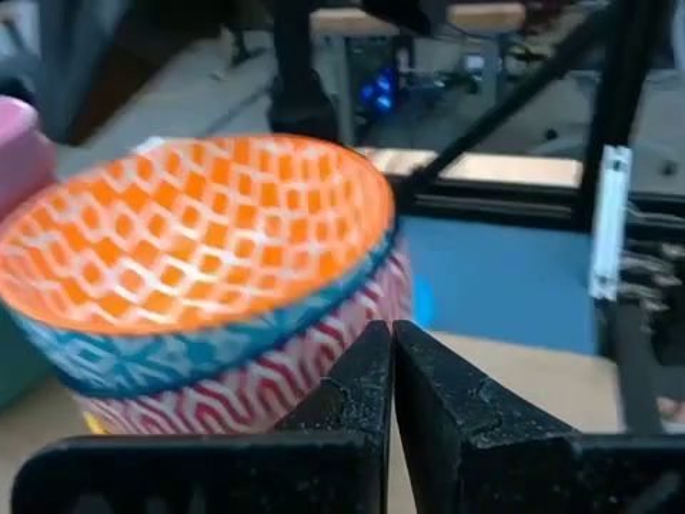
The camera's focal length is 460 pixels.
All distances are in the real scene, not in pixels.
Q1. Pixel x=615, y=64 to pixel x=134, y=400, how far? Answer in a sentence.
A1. I'd say 0.479 metres.

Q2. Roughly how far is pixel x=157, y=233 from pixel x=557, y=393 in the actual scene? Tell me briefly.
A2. About 0.180 metres, straight-line.

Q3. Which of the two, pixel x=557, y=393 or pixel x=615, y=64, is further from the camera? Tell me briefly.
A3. Farther: pixel x=615, y=64

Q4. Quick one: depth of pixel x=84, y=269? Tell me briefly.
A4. Roughly 0.168 metres from the viewpoint.

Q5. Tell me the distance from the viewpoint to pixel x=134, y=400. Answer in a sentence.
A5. Its depth is about 0.115 metres.

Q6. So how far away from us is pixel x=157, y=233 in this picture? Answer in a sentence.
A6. The depth is 0.194 metres.

